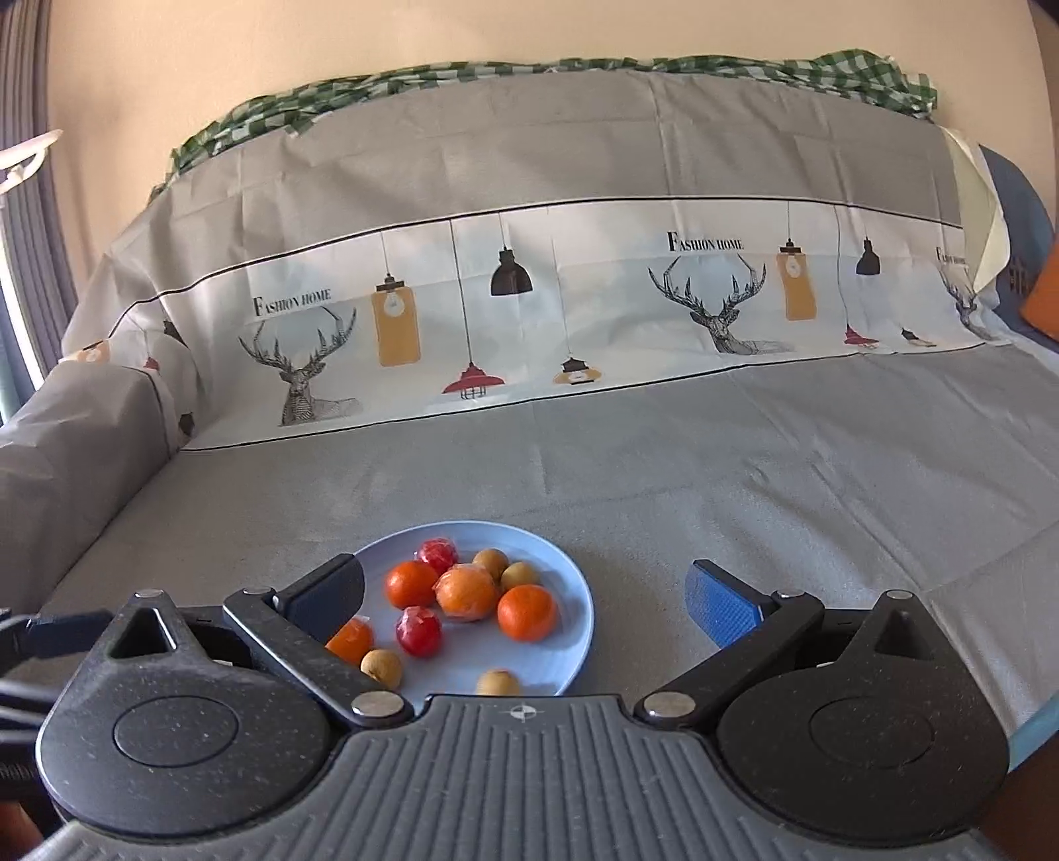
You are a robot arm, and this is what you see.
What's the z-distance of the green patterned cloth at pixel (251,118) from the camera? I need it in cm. 60.9
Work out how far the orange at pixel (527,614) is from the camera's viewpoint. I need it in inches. 11.4
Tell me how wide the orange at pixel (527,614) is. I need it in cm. 3.7
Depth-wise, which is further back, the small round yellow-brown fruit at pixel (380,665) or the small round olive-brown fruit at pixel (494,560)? small round olive-brown fruit
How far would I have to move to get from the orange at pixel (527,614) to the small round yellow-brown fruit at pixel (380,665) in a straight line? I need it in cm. 9.7
